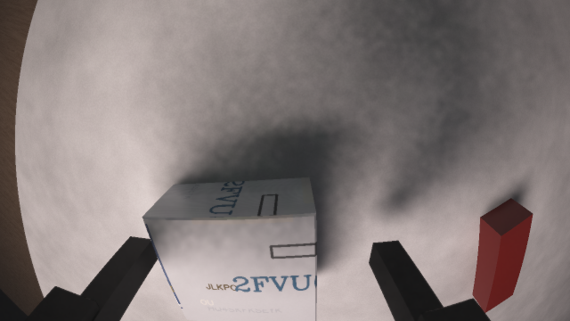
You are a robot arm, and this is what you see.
Of the box at (x=239, y=249) and the surface at (x=525, y=180), nearest the camera position is the box at (x=239, y=249).
The block at (x=500, y=252) sits 4 in from the camera.
In this photo, of the surface at (x=429, y=52) and the surface at (x=406, y=209), the one closer to the camera is the surface at (x=429, y=52).
The surface at (x=313, y=36) sits 4 in from the camera.
Measured from the camera, the surface at (x=313, y=17) is 4 in away.
The estimated distance from the box at (x=239, y=249) to the block at (x=500, y=252) is 6 in.
